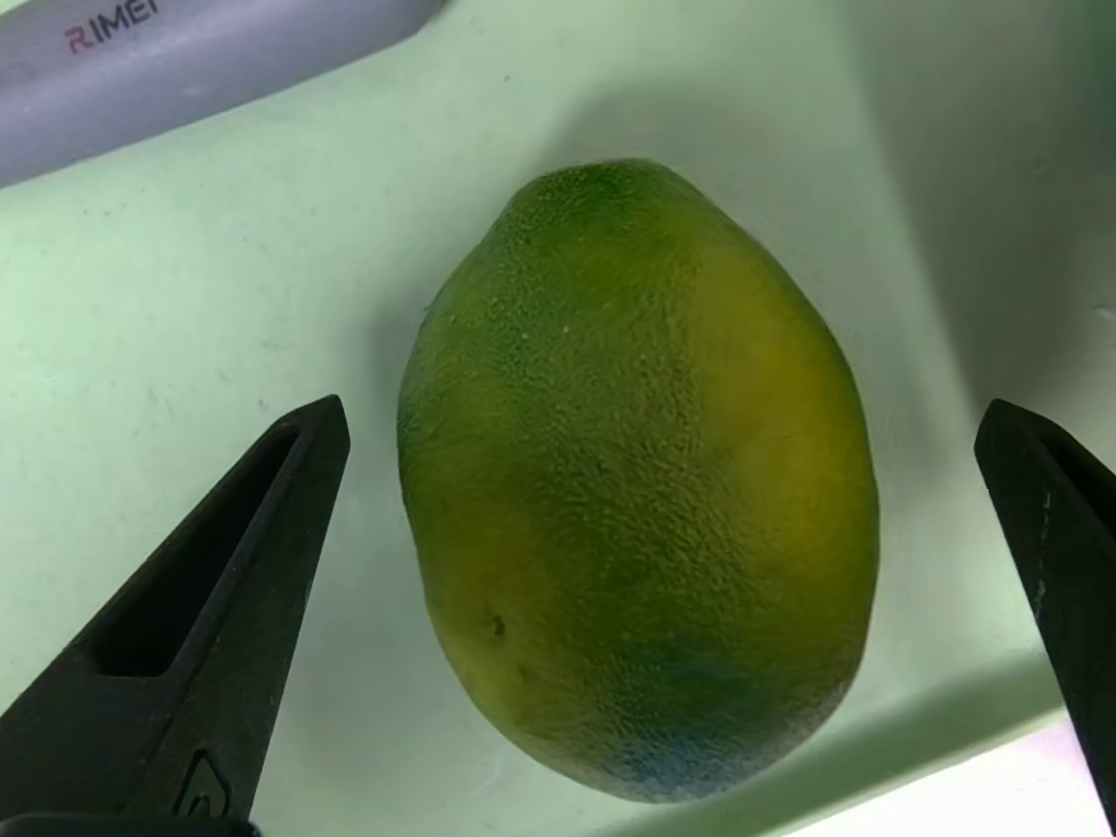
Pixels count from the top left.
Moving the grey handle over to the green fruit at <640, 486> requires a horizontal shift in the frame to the right.
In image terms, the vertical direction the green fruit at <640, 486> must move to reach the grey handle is up.
